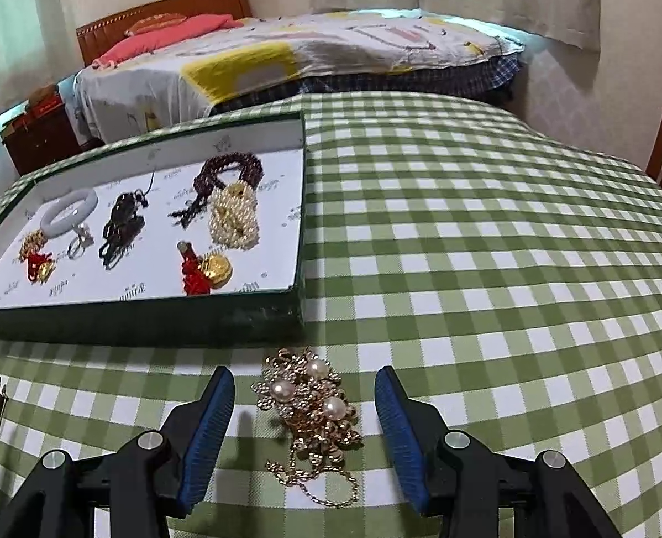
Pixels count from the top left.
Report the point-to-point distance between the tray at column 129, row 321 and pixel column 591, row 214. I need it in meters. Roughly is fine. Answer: 0.33 meters.
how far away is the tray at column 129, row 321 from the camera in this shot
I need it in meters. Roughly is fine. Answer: 0.14 meters.
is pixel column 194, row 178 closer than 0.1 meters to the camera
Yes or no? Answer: No.
